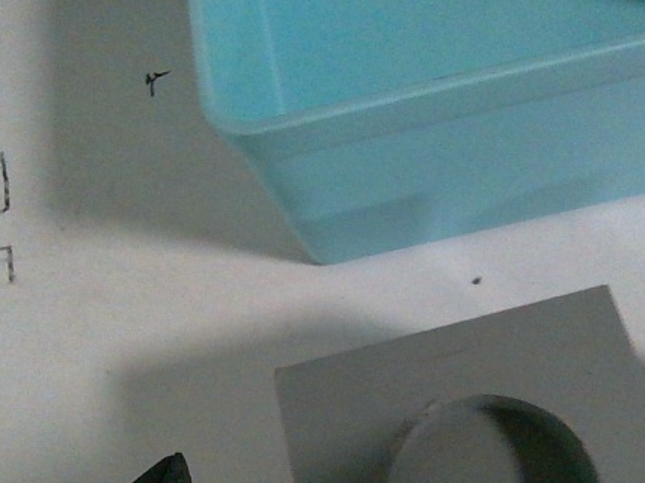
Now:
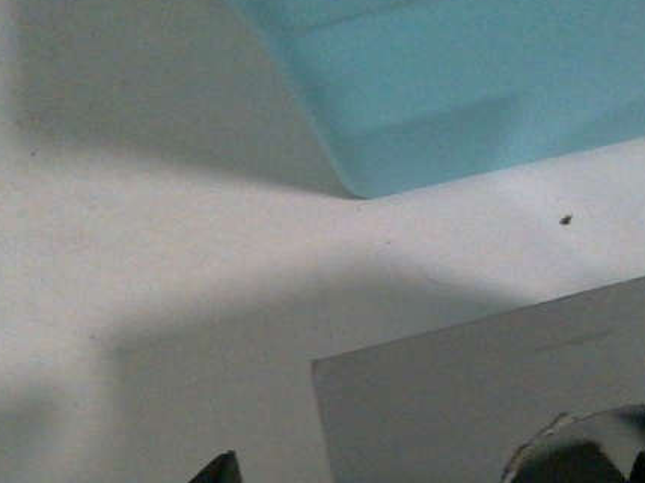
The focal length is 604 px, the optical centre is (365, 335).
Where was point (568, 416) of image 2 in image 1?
[437, 401]
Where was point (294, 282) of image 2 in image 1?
[268, 328]
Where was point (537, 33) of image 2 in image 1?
[430, 157]
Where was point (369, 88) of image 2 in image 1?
[319, 191]
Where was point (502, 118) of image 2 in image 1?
[419, 208]
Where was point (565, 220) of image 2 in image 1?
[474, 280]
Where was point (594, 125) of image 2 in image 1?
[490, 212]
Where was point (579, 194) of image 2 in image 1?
[484, 261]
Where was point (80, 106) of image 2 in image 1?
[101, 191]
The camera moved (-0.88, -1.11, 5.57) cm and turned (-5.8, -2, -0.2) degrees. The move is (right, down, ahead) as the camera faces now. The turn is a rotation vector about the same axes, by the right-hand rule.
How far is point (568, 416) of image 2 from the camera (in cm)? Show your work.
Same point in image 1: (437, 401)
Lens distortion: small
Without the rotation = (437, 401) rotated by (5.8, 2, 0.2) degrees = (458, 340)
Disparity in x = 458 − 568 = -110 px
Pixels from centre = 458 − 365 = 93 px
Depth = (focal length × move right − pixels from centre × move ahead) / disparity = (604 × (-0.88) − 93 × 5.57) / (-110) = (-531.52 − 518.01) / (-110) = -1049.53 / (-110) = 9.5 cm
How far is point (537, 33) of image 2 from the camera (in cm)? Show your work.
Same point in image 1: (430, 157)
Lens distortion: small
Without the rotation = (430, 157) rotated by (5.8, 2, 0.2) degrees = (455, 88)
Disparity in x = 455 − 537 = -82 px
Pixels from centre = 455 − 365 = 90 px
Depth = (focal length × move right − pixels from centre × move ahead) / disparity = (604 × (-0.88) − 90 × 5.57) / (-82) = (-531.52 − 501.3) / (-82) = -1032.82 / (-82) = 12.6 cm
